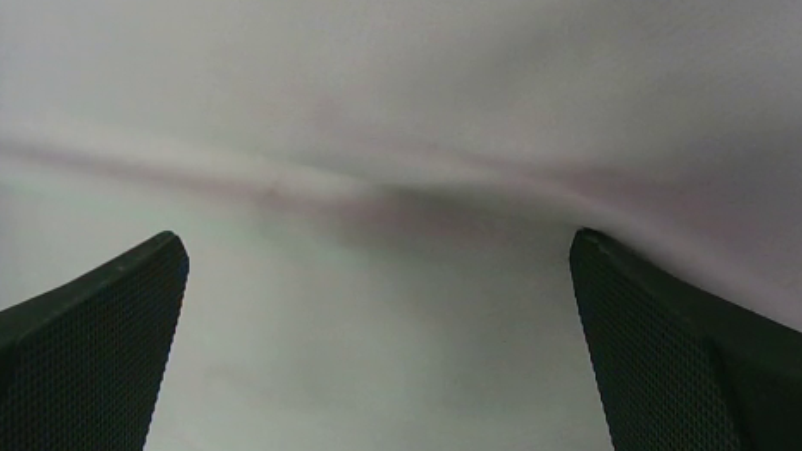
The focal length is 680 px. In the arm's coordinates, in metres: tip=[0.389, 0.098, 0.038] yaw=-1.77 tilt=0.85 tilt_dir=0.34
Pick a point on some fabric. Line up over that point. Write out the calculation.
Fabric: at (372, 16)
Spot straight below the gripper: (426, 220)
Offset right in the picture ≈ -0.014 m
Offset up in the picture ≈ 0.050 m
Picture right, in the arm's axes = (cos(yaw), sin(yaw)) = (cos(-1.77), sin(-1.77)) = (-0.198, -0.980)
Picture up, in the arm's axes = (-sin(yaw), cos(yaw)) = (0.980, -0.198)
Move = offset right * picture right + offset up * picture up = -0.014 * (-0.198, -0.980) + 0.050 * (0.980, -0.198) = (0.052, 0.004) m
New position = tip + move = (0.389, 0.098) + (0.052, 0.004) = (0.441, 0.102) m
Length of the move = sqrt(0.052^2 + 0.004^2) = 0.052 m
Lined up already (within 0.02 m)? 0.052 >= 0.02, so no
